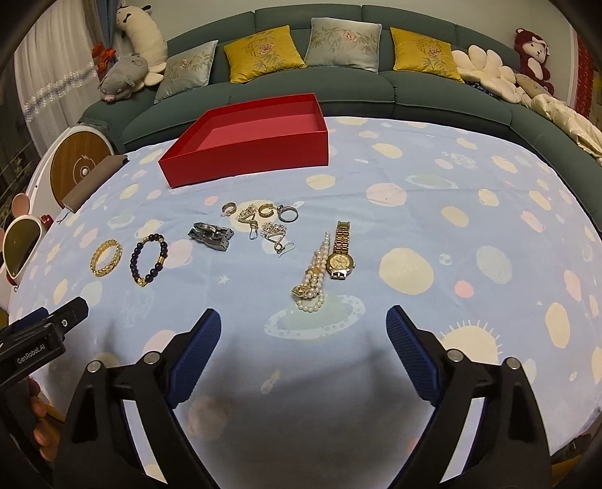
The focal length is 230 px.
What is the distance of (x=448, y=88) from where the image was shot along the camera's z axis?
2.370 feet

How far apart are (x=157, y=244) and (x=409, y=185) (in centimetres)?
30.7

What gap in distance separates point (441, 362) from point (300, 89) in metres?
0.998

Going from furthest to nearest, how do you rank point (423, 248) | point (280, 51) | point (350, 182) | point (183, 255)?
1. point (280, 51)
2. point (350, 182)
3. point (183, 255)
4. point (423, 248)

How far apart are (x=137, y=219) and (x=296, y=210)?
0.231m

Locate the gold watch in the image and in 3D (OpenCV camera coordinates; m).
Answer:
(341,256), at (0.033, 0.010, 0.191)

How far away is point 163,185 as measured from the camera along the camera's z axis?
31.9 centimetres

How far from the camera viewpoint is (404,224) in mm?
213

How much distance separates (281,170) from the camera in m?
0.295

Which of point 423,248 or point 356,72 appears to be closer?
point 423,248

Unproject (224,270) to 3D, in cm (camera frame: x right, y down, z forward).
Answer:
(-6.9, 2.3, 19.9)

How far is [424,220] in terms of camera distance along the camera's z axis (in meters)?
0.214

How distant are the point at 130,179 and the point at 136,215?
16.3 centimetres

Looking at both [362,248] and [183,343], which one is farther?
[362,248]

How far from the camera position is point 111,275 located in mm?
206

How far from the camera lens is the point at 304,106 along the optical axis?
429mm

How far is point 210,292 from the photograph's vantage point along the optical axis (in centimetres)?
18.4

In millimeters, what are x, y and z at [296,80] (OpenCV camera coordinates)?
(-21, -703, 818)
